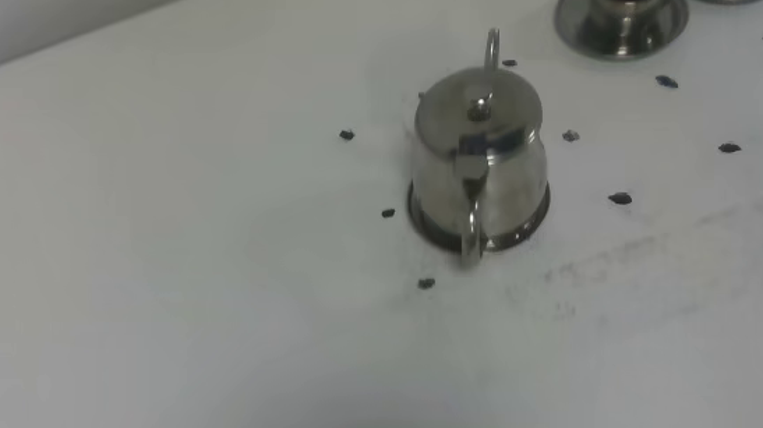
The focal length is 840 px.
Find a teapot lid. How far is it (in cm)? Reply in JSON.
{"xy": [483, 110], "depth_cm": 47.9}
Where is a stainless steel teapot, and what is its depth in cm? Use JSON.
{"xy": [479, 191], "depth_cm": 49.1}
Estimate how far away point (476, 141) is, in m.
0.47
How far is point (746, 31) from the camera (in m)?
0.60
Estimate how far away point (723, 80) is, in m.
0.59
